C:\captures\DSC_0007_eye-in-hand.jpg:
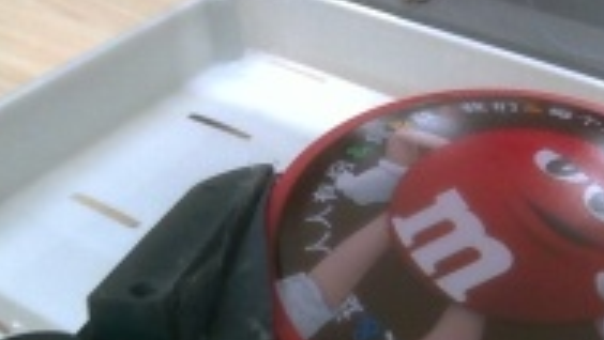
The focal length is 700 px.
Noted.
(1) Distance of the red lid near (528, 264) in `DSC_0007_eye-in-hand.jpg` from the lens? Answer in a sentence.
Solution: The camera is separated from the red lid near (528, 264) in `DSC_0007_eye-in-hand.jpg` by 0.075 metres.
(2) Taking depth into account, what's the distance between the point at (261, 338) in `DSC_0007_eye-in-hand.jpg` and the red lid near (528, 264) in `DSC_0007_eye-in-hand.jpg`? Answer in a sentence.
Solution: Going straight from the point at (261, 338) in `DSC_0007_eye-in-hand.jpg` to the red lid near (528, 264) in `DSC_0007_eye-in-hand.jpg` covers 0.030 metres.
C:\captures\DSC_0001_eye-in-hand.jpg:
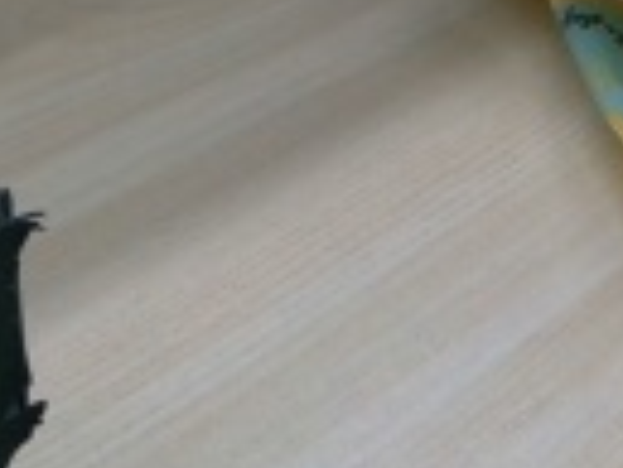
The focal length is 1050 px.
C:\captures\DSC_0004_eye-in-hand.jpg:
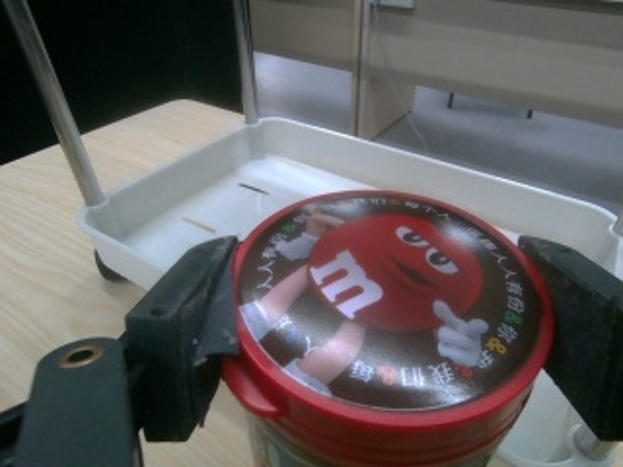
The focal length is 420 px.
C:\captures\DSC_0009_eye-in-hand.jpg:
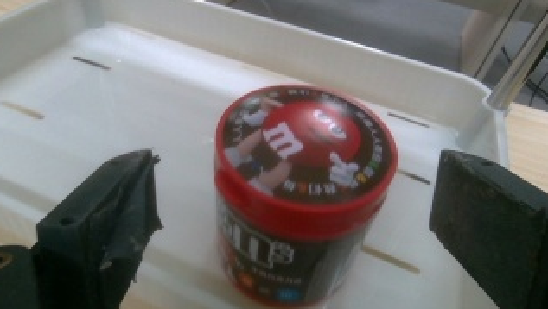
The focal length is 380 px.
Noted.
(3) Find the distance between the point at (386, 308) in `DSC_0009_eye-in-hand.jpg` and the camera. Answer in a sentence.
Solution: Measured from the camera, the point at (386, 308) in `DSC_0009_eye-in-hand.jpg` is 0.178 metres away.
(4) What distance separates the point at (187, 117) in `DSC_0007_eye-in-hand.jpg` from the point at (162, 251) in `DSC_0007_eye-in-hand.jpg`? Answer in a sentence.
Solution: The direct distance between the point at (187, 117) in `DSC_0007_eye-in-hand.jpg` and the point at (162, 251) in `DSC_0007_eye-in-hand.jpg` works out to 0.258 metres.
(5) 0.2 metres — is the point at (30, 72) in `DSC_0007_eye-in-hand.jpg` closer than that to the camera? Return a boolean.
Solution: False
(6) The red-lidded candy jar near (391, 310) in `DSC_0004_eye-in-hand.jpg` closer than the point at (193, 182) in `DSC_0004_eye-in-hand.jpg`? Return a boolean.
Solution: True
